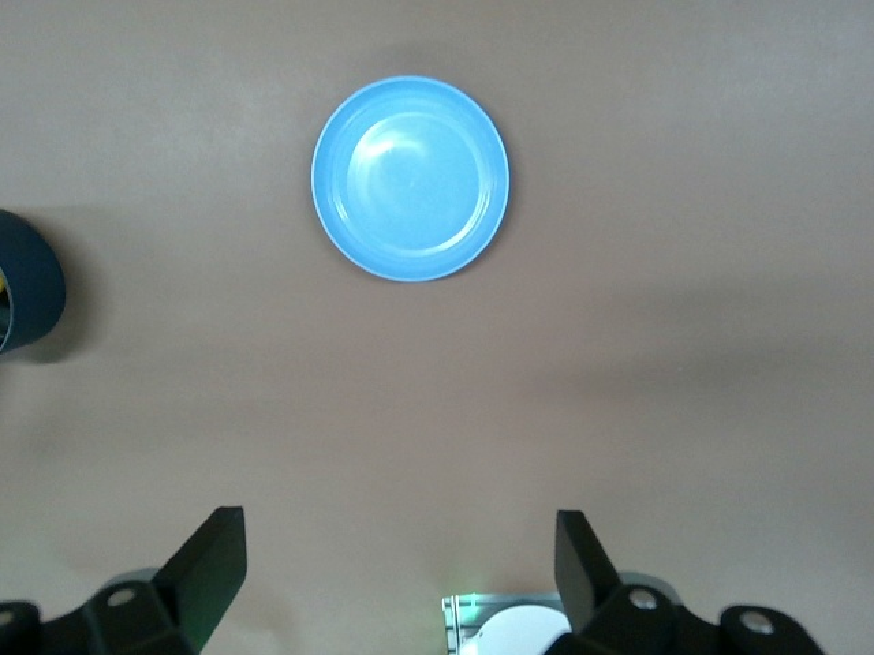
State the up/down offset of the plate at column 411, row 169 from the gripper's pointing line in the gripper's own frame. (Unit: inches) Up: 7.0 in.
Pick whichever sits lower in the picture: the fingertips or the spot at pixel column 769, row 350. The fingertips.
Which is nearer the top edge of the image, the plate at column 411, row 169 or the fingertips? The plate at column 411, row 169.
